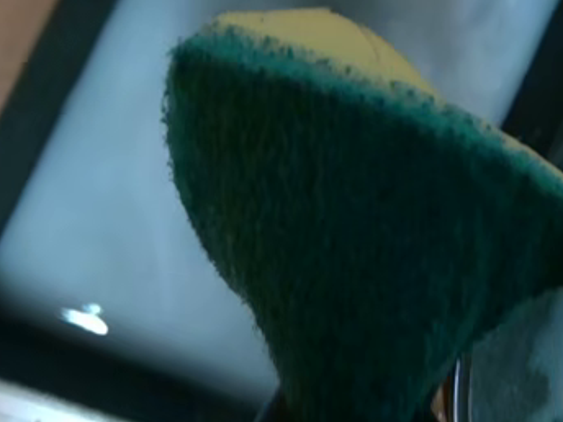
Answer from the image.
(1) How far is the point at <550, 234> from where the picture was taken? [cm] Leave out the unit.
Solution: 6.2
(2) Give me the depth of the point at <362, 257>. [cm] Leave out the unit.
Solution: 6.4
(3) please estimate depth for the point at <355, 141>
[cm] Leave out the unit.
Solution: 6.2
